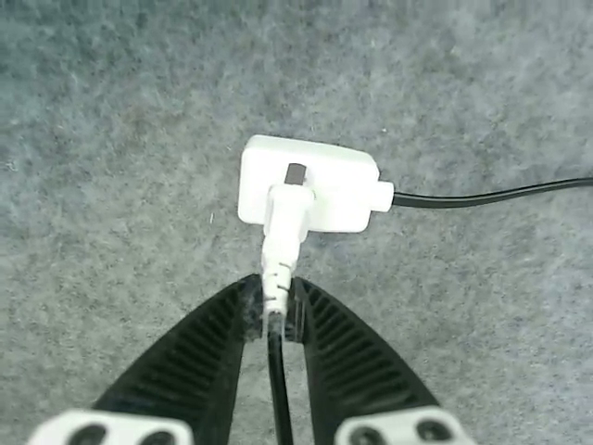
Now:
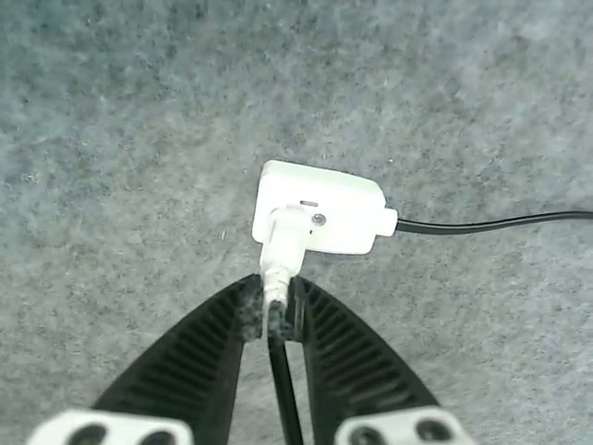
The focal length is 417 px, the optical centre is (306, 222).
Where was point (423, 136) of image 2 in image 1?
[418, 101]
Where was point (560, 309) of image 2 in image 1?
[580, 287]
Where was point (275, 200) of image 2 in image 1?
[262, 177]
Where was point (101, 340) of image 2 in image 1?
[94, 335]
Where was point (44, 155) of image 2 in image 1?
[19, 140]
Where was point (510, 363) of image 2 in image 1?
[527, 348]
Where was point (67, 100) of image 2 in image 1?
[38, 80]
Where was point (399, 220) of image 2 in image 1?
[396, 193]
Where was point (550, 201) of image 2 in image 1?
[563, 167]
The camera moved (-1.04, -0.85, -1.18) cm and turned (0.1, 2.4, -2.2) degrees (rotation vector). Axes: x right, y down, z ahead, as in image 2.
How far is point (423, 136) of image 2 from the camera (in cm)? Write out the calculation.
Match in image 1: (418, 101)
Lens distortion: small
Without the rotation = (418, 101) rotated by (-0.1, -2.4, 2.2) degrees = (404, 107)
Disparity in y = 107 - 136 = -29 px
Pixels from centre = 107 - 222 = -115 px
Depth = (focal length · move down - pixels from centre · move ahead) / disparity = (417 · (-0.85) - (-115) · (-1.18)) / (-29) = (-354.45 - 135.7) / (-29) = -490.15 / (-29) = 16.9 cm
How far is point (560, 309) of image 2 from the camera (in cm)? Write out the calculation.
Match in image 1: (580, 287)
Lens distortion: small
Without the rotation = (580, 287) rotated by (-0.1, -2.4, 2.2) degrees = (553, 296)
Disparity in y = 296 - 309 = -13 px
Pixels from centre = 296 - 222 = 74 px
Depth = (focal length · move down - pixels from centre · move ahead) / disparity = (417 · (-0.85) - 74 · (-1.18)) / (-13) = (-354.45 - (-87.32)) / (-13) = -267.13 / (-13) = 20.5 cm
